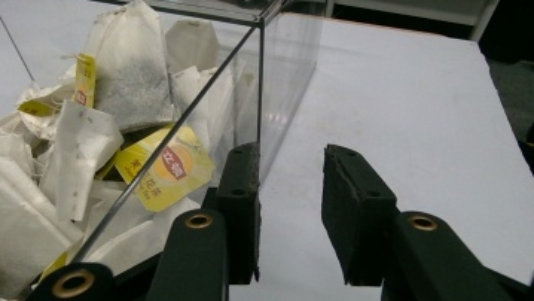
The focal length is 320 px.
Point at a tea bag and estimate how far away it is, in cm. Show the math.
Position in the image: (125, 42)
Endpoints: (97, 73), (164, 58)
Apparent span = √((164 - 97)² + (73 - 58)²) = 69 px
Actual span ≈ 2.9 cm
Distance = focal length · actual span / apparent span = 320 · 2.9 / 69 = 13.4 cm
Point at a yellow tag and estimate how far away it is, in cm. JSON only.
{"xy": [159, 184], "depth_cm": 9.3}
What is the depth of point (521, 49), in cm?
166.3
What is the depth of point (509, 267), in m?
0.179
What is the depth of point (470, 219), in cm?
20.2
